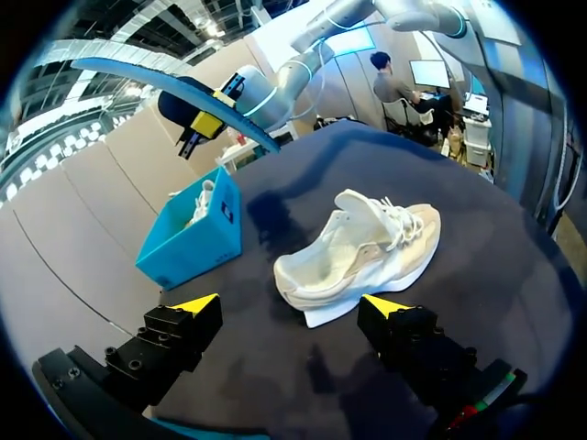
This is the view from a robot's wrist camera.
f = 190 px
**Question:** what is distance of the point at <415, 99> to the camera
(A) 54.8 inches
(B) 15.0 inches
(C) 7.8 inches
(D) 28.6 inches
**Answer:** A

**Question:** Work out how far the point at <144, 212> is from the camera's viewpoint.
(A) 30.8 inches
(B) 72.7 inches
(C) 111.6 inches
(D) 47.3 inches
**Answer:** B

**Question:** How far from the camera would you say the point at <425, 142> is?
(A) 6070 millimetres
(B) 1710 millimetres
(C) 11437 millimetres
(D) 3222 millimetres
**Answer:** B

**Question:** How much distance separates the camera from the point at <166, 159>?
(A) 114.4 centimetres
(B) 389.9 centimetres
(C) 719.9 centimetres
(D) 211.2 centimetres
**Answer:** D

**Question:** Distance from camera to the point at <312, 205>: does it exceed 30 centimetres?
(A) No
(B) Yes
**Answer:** B

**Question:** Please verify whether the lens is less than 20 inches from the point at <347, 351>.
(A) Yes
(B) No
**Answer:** A

